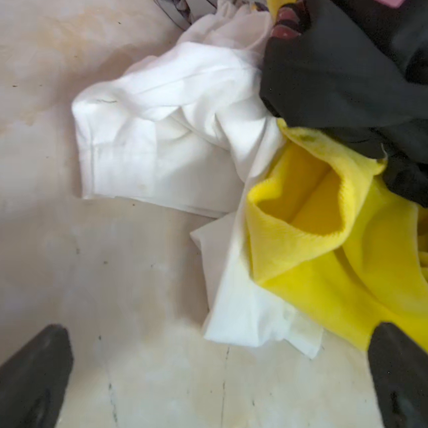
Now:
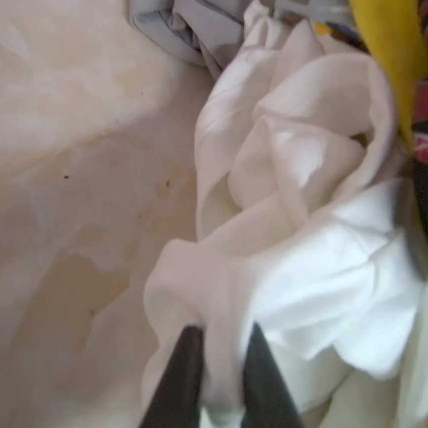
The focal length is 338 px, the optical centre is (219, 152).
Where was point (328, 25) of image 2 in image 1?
[255, 4]
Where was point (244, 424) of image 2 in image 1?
on the gripper
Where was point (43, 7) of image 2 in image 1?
out of view
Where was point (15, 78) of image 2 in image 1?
[103, 7]
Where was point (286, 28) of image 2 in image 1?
[237, 8]
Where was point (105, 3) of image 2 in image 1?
out of view
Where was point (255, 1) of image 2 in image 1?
out of view
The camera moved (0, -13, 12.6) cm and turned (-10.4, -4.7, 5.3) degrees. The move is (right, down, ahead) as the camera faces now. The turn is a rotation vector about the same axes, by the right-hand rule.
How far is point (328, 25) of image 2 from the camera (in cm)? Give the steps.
Same point in image 1: (255, 4)
Lens distortion: small, but non-square pixels can throw off triangulation
Depth by eye ≈ 14.1 cm
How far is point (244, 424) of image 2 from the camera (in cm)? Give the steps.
Same point in image 1: it moves with the camera, so can't triangulate
Depth by eye ≈ 6.0 cm
